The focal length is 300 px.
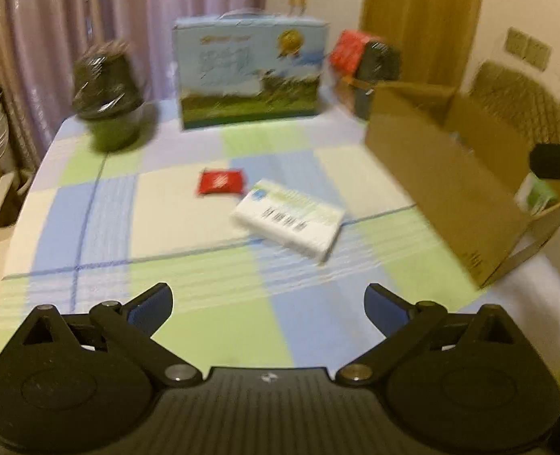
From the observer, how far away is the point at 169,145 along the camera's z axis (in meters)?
0.489

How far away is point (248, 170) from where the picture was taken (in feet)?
1.501

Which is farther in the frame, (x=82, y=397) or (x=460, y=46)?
(x=460, y=46)

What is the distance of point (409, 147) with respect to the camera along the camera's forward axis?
1.349 feet

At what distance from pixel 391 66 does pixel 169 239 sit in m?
0.514

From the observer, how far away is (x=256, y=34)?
428mm

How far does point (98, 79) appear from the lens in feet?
1.158

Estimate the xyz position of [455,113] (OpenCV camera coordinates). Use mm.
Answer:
(362, -227, 508)

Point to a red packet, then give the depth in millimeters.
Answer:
(220, 181), 408 millimeters

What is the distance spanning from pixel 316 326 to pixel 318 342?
0.018 meters

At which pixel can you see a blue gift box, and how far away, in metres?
(251, 74), 0.483 metres

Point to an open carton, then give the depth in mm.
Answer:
[448, 183], 351 mm

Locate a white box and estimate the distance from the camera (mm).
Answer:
[289, 219], 364 mm

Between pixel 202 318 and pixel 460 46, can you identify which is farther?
pixel 460 46

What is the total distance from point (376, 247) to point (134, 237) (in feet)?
1.008

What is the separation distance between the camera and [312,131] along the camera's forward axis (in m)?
0.554

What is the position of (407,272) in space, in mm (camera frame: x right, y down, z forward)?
(158, 56, 348)

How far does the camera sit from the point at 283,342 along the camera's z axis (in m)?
0.280

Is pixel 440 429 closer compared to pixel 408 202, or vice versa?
pixel 440 429

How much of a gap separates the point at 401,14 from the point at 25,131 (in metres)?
1.652

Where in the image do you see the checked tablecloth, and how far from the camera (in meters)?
(178, 215), 0.381 meters

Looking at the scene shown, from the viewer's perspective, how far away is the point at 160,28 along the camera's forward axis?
99.1 cm

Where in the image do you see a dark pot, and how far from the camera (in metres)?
(108, 98), 0.377 metres
